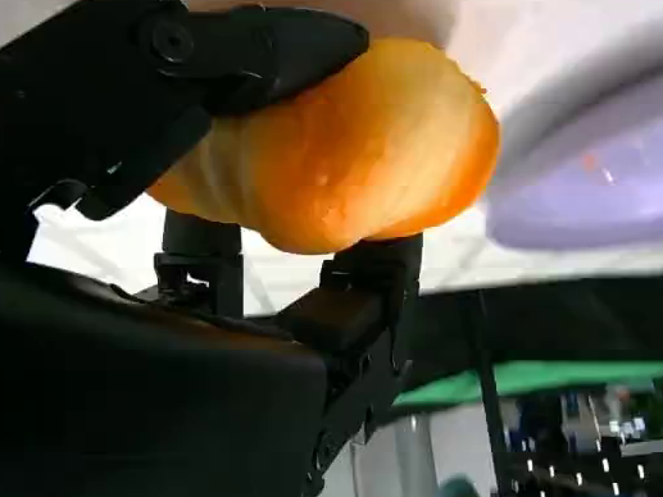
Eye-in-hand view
Query: Give the depth of the spot at <421, 483> relative to the camera.
[A] 68.3 inches [B] 142.5 inches
Result: A
Query: Give the depth of the spot at <480, 50> relative to the camera.
[A] 3.3 inches [B] 19.1 inches [C] 6.0 inches [D] 10.7 inches
Result: C
Query: Give the depth of the spot at <623, 172> relative to the camera.
[A] 21.6 inches [B] 14.6 inches [C] 32.0 inches [D] 9.9 inches
Result: D
Query: Give the depth of the spot at <623, 110> relative to the camera.
[A] 13.0 inches [B] 6.5 inches
Result: B
Query: Give the depth of the spot at <486, 375> relative to the camera.
[A] 54.4 inches [B] 25.2 inches
Result: B
Query: Give the depth of the spot at <643, 402> relative to the camera.
[A] 96.0 inches [B] 155.8 inches [C] 59.1 inches
Result: B
